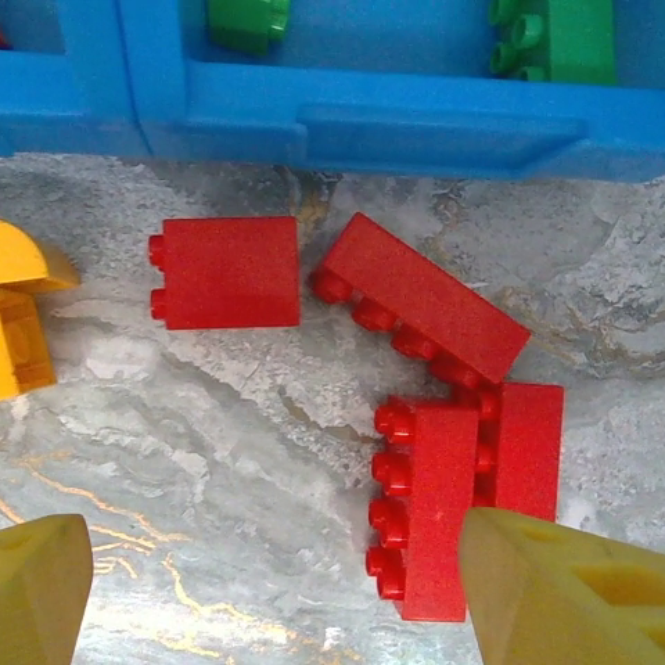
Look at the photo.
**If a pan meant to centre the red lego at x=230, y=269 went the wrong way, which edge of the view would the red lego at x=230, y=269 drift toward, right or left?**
left

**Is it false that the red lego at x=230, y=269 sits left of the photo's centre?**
no

